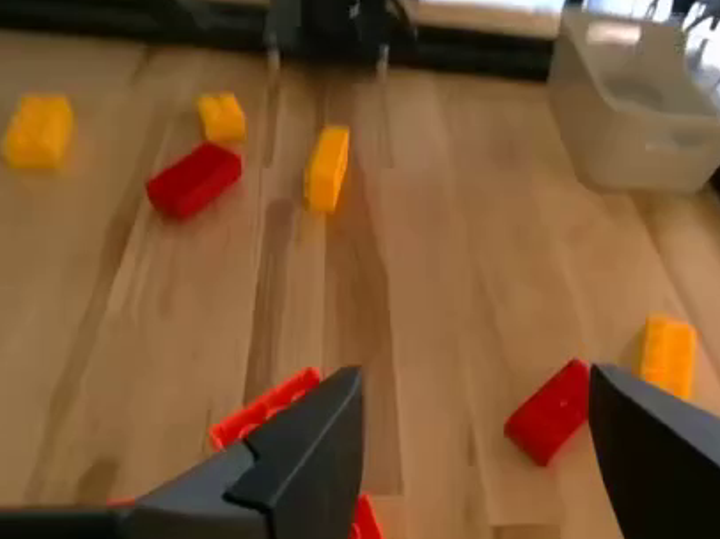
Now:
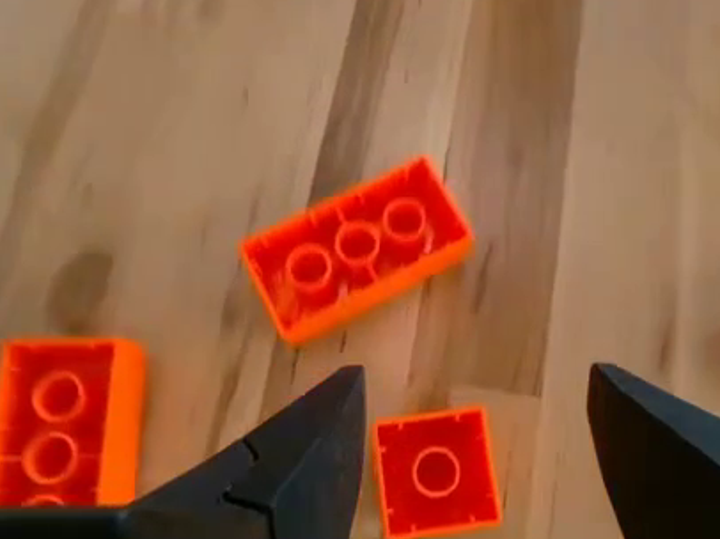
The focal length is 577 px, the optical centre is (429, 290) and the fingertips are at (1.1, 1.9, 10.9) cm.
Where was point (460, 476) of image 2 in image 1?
[360, 535]
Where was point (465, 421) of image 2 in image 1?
[360, 502]
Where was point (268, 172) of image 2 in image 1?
[214, 393]
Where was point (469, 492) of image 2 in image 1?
out of view
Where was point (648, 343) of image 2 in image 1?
[460, 448]
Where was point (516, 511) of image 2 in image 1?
out of view
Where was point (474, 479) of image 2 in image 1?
[369, 535]
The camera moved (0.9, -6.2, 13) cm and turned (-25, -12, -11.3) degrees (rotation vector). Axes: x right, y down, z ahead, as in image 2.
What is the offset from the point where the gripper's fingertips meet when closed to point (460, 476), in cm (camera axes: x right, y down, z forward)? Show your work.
Same point in image 1: (360, 535)
Lens distortion: small
Corrected for the turn = (360, 535) rotated by (25, 12, 11.3) degrees = (464, 265)
Parallax in y = 265 - 476 = -211 px
Pixels from centre = 265 - 290 = -25 px
Depth = (focal length * move down - pixels from centre * move ahead) / parallax = (577 * (-6.2) - (-25) * 13) / (-211) = (-3577.4 - (-325)) / (-211) = -3252.4 / (-211) = 15.4 cm
Right of the camera = (x - centre x) * depth / focal length = (460 - 429) * 15.4 / 577 = 0.8 cm
Down from the camera = (y - centre y) * depth / focal length = (476 - 290) * 15.4 / 577 = 5.0 cm
Offset = (right, down, depth) - fingertips = (0.8, 5.0, 15.4) - (1.1, 1.9, 10.9) = (-0.3, 3.1, 4.5) cm
Between the fingers? no
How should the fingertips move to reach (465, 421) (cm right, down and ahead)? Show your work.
Same point in image 1: (360, 502)
Lens distortion: small
Corrected for the turn = (360, 502) rotated by (25, 12, 11.3) degrees = (469, 237)
Parallax in y = 237 - 421 = -184 px
Pixels from centre = 237 - 290 = -53 px
Depth = (focal length * move down - pixels from centre * move ahead) / parallax = (577 * (-6.2) - (-53) * 13) / (-184) = (-3577.4 - (-689)) / (-184) = -2888.4 / (-184) = 15.7 cm
Right of the camera = (x - centre x) * depth / focal length = (465 - 429) * 15.7 / 577 = 1.0 cm
Down from the camera = (y - centre y) * depth / focal length = (421 - 290) * 15.7 / 577 = 3.6 cm
Offset = (right, down, depth) - fingertips = (1.0, 3.6, 15.7) - (1.1, 1.9, 10.9) = (-0.1, 1.7, 4.8) cm
Between the fingers? no
